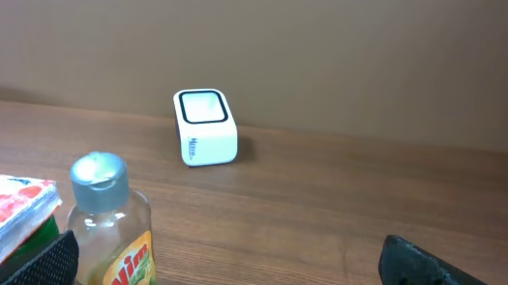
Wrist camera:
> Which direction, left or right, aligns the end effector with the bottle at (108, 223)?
Left
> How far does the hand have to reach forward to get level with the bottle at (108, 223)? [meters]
0.075 meters
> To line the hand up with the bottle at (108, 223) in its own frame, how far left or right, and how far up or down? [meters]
0.072 meters left; 0.054 meters down
